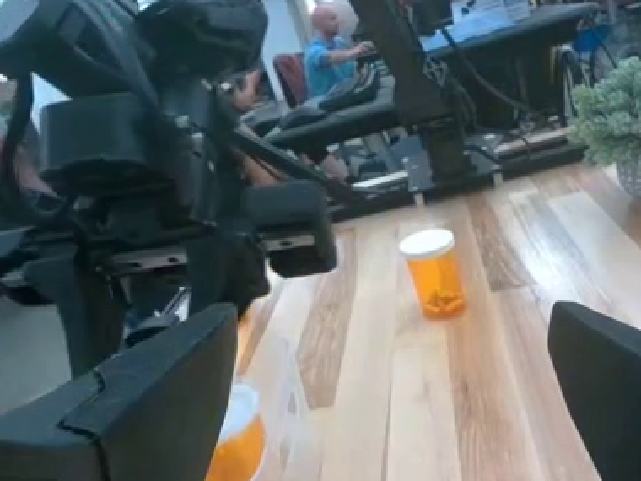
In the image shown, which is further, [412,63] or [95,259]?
[412,63]

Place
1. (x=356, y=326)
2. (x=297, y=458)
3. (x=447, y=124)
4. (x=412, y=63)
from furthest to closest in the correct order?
(x=447, y=124) > (x=412, y=63) > (x=356, y=326) > (x=297, y=458)

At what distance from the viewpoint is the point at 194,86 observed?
0.330 meters

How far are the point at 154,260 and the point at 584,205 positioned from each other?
18.51 inches

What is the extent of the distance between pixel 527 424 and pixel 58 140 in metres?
0.295

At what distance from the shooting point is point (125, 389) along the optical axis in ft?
0.231

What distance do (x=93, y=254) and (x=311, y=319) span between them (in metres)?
0.287

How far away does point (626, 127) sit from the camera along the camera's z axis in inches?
18.16

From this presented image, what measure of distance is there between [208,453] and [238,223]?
183 mm

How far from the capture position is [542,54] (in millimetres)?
1259

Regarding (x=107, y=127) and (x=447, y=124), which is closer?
(x=107, y=127)

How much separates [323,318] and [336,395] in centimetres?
12.8

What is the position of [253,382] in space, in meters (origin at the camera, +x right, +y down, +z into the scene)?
(-0.056, 0.120, 0.469)

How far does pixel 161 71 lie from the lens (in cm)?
32.7

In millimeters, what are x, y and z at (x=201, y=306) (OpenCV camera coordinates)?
(-55, 31, 259)

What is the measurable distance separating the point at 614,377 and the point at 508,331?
1.149 feet

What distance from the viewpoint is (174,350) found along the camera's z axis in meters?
0.083

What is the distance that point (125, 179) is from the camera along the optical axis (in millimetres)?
255

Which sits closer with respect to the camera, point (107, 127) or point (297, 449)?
point (107, 127)

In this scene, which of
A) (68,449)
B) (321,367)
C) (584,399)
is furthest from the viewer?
(321,367)

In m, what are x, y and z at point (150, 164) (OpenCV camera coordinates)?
(-0.076, -0.034, 0.247)

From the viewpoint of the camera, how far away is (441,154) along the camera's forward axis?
732mm

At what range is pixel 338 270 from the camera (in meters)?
0.628
